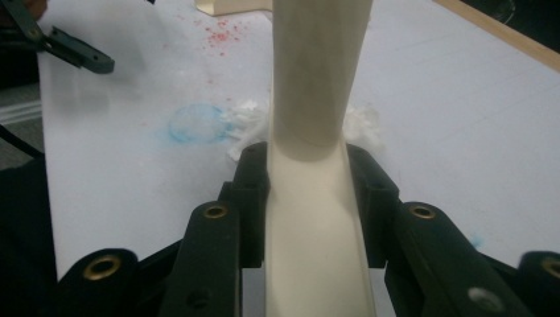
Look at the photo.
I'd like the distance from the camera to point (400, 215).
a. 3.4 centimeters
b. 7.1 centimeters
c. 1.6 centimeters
b

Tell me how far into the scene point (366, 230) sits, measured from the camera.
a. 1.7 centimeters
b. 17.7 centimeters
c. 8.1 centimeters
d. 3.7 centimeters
c

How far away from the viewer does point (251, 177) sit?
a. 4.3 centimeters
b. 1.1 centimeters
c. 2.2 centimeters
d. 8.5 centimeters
d

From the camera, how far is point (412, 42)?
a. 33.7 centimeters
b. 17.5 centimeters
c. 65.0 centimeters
a

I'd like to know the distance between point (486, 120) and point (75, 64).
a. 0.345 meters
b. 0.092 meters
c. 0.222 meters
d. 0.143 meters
a

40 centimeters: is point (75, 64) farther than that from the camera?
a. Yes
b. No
b

